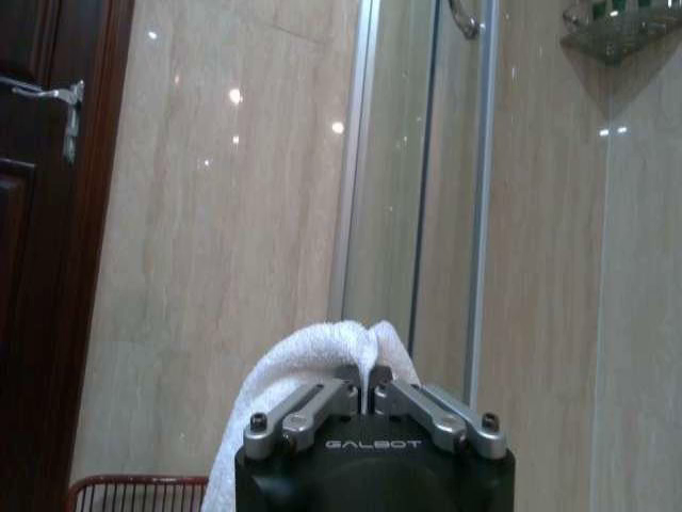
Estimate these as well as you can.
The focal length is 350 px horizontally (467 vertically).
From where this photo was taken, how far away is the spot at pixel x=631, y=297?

100.7 cm

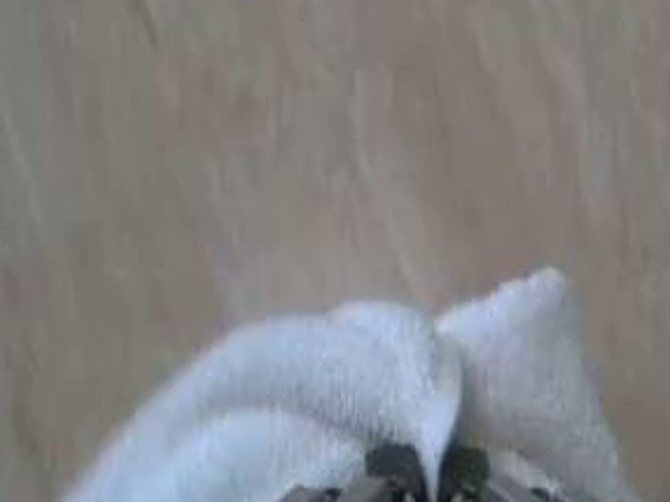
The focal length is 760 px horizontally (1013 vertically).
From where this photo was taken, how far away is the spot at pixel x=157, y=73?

32.1 cm

